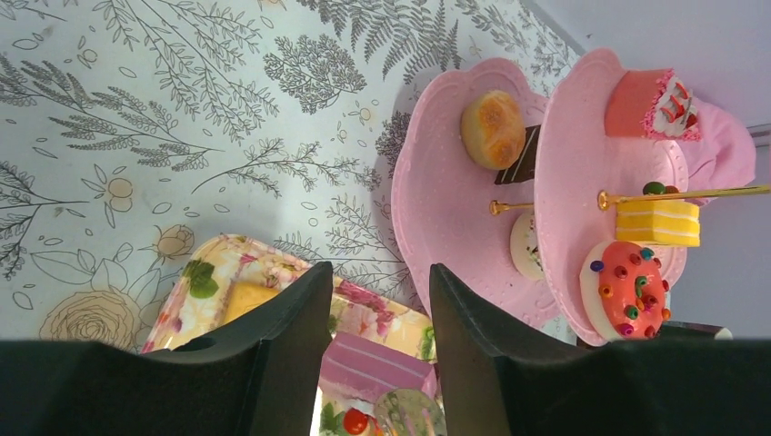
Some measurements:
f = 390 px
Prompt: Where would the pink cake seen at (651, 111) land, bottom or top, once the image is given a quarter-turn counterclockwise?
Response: top

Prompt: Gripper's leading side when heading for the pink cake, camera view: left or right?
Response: right

